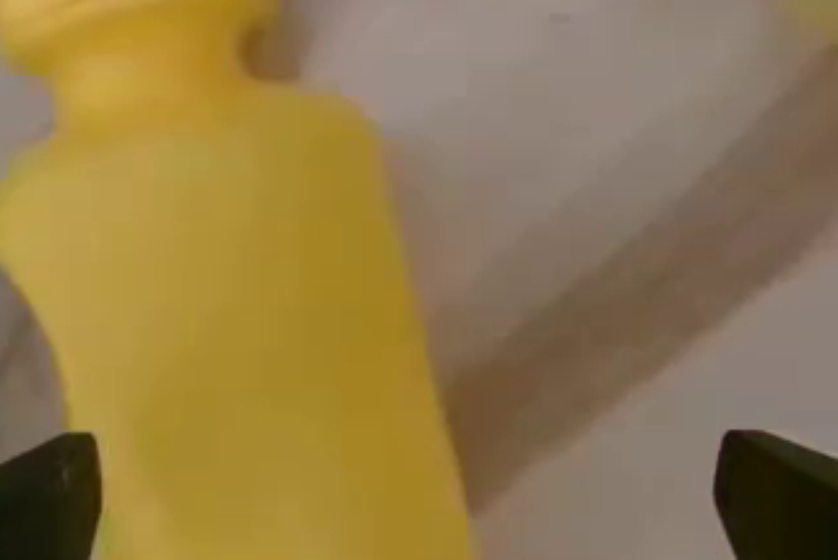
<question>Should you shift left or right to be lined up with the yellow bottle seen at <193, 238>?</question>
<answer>left</answer>
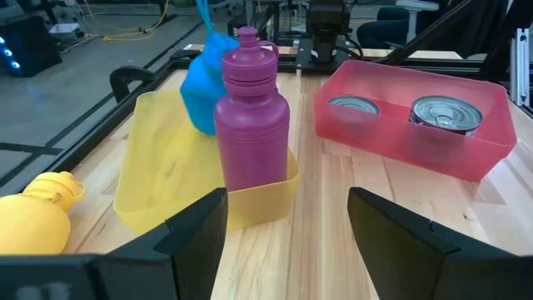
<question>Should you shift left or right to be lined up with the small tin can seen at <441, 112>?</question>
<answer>right</answer>
